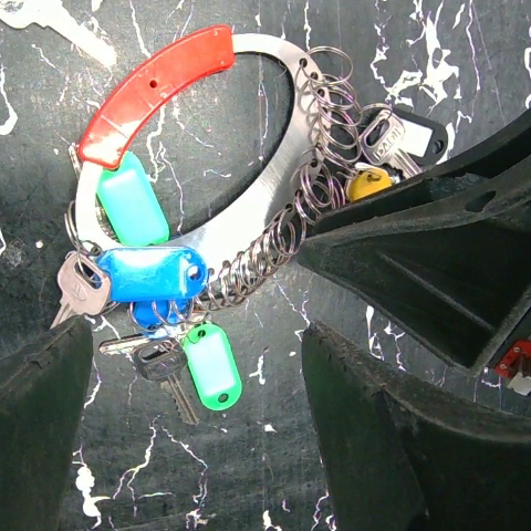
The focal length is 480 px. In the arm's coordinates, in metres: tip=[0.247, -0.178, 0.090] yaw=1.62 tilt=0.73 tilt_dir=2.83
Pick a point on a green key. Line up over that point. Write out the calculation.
Green key: pixel (206, 345)
Where the gripper would land: (158, 287)
Error right in the picture ≈ 0.026 m
Error up in the picture ≈ -0.034 m
Picture right, in the arm's axes = (cos(yaw), sin(yaw)) = (cos(1.62), sin(1.62)) = (-0.049, 0.999)
Picture up, in the arm's axes = (-sin(yaw), cos(yaw)) = (-0.999, -0.049)
Move = error right × picture right + error up × picture up = 0.026 × (-0.049, 0.999) + (-0.034) × (-0.999, -0.049) = (0.033, 0.028) m
Goal = tip + move = (0.247, -0.178) + (0.033, 0.028) = (0.280, -0.150) m
Distance to move = √(0.033² + 0.028²) = 0.043 m
Already lined up (within 0.02 m)? 0.043 ≥ 0.02, so no
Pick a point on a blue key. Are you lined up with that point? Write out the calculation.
Blue key: pixel (157, 273)
Where the gripper would land: (158, 287)
Error right in the picture ≈ 0.000 m
Error up in the picture ≈ 0.005 m
Picture right, in the arm's axes = (cos(yaw), sin(yaw)) = (cos(1.62), sin(1.62)) = (-0.049, 0.999)
Picture up, in the arm's axes = (-sin(yaw), cos(yaw)) = (-0.999, -0.049)
Move = error right × picture right + error up × picture up = 0.000 × (-0.049, 0.999) + 0.005 × (-0.999, -0.049) = (-0.005, 0.000) m
Goal = tip + move = (0.247, -0.178) + (-0.005, 0.000) = (0.242, -0.178) m
Distance to move = √((-0.005)² + 0.000²) = 0.005 m
Lined up (within 0.02 m)? 0.005 < 0.02, so yes
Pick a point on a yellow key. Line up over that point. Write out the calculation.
Yellow key: pixel (368, 177)
Where the gripper would land: (158, 287)
Error right in the picture ≈ 0.108 m
Error up in the picture ≈ 0.045 m
Picture right, in the arm's axes = (cos(yaw), sin(yaw)) = (cos(1.62), sin(1.62)) = (-0.049, 0.999)
Picture up, in the arm's axes = (-sin(yaw), cos(yaw)) = (-0.999, -0.049)
Move = error right × picture right + error up × picture up = 0.108 × (-0.049, 0.999) + 0.045 × (-0.999, -0.049) = (-0.050, 0.106) m
Goal = tip + move = (0.247, -0.178) + (-0.050, 0.106) = (0.197, -0.072) m
Distance to move = √((-0.050)² + 0.106²) = 0.117 m
Already lined up (within 0.02 m)? 0.117 ≥ 0.02, so no
